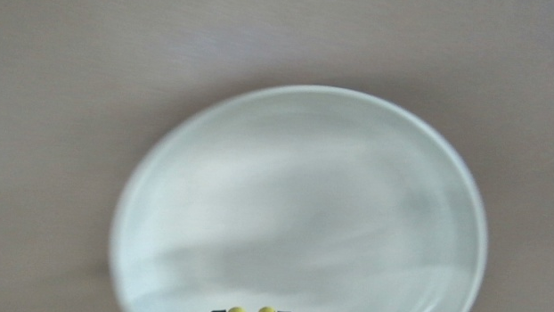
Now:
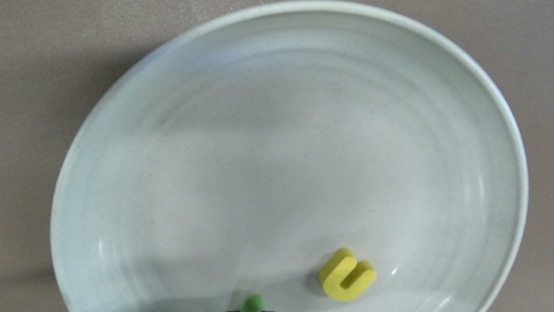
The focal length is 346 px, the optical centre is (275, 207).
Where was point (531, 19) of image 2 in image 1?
[463, 62]
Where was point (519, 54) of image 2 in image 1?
[460, 90]
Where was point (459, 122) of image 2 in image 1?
[409, 153]
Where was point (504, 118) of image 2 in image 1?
[440, 147]
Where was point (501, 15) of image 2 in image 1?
[435, 63]
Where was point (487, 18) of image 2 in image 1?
[424, 67]
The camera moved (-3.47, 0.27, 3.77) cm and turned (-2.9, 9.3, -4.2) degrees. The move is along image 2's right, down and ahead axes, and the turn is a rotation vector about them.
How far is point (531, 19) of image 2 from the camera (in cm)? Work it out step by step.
Match in image 1: (463, 62)
Lens distortion: small
Corrected for the turn = (463, 62) rotated by (2.9, -9.3, 4.2) degrees = (409, 64)
Disparity in x = 409 - 531 = -122 px
Pixels from centre = 409 - 275 = 134 px
Depth = (focal length · move right - pixels from centre · move ahead) / disparity = (346 · (-3.47) - 134 · 3.77) / (-122) = (-1200.62 - 505.18) / (-122) = -1705.8 / (-122) = 14.0 cm
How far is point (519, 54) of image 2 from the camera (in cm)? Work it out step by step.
Match in image 1: (460, 90)
Lens distortion: small
Corrected for the turn = (460, 90) rotated by (2.9, -9.3, 4.2) degrees = (403, 90)
Disparity in x = 403 - 519 = -116 px
Pixels from centre = 403 - 275 = 128 px
Depth = (focal length · move right - pixels from centre · move ahead) / disparity = (346 · (-3.47) - 128 · 3.77) / (-116) = (-1200.62 - 482.56) / (-116) = -1683.18 / (-116) = 14.5 cm
